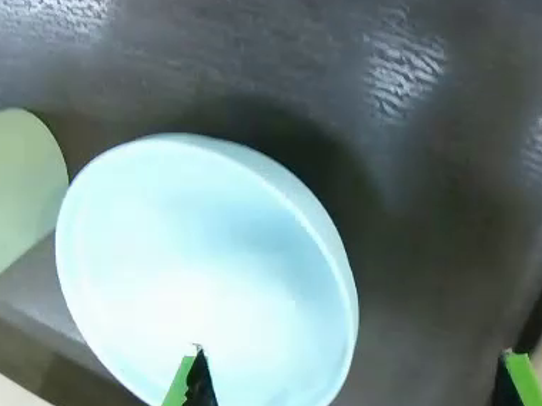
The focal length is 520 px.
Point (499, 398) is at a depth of 4.6 inches.
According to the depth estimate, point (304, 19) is 6.9 inches from the camera.
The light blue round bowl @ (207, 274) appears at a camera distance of 6.4 inches.
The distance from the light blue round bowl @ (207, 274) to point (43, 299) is 6.6 inches.
